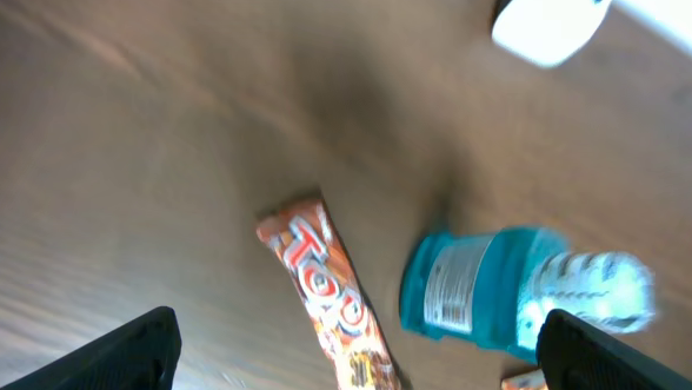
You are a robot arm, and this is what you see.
- For this image, is the surface at column 559, row 243 less than 10cm away from the camera?
= no
- Measured from the camera, is the surface at column 647, row 375 farther than the surface at column 7, row 131?
= no
- Give the depth of the surface at column 154, row 231 relative to the camera. Use cm. Leave out the unit.
= 25.9
- Please report the distance between the lens and the surface at column 419, row 143. Use cm. Leave out the unit.
= 33.3
- Has the surface at column 70, row 85 got more than 10cm of space between it and the camera?
= yes
- Please determine how far apart the surface at column 7, row 131 and the surface at column 419, row 143 are. Use cm. Leave out the unit.
= 29.1
